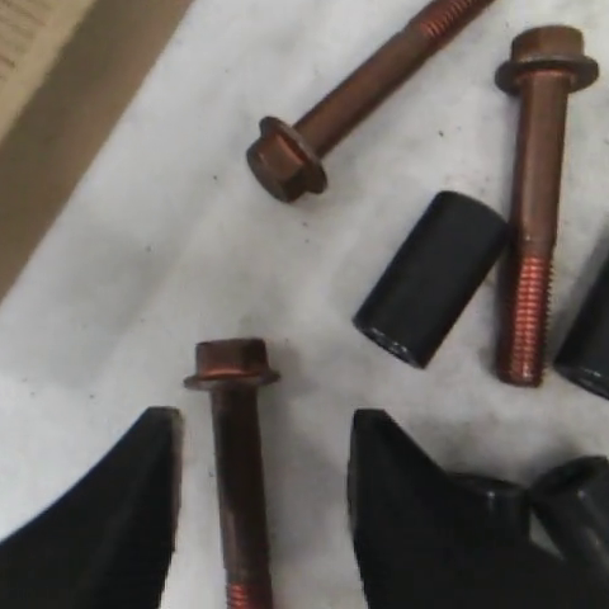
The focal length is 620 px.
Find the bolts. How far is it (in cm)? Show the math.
Position in the image: (530, 215)
Endpoints: (496, 350), (556, 26)
Size in the image = √((556 - 496)² + (350 - 26)²) = 330 px
Physical size ≈ 6.9 cm
Depth = focal length · physical size / size in the image = 620 · 6.9 / 330 = 13.0 cm
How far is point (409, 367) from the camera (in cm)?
13.8
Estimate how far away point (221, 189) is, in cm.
14.7
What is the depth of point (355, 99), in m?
0.138
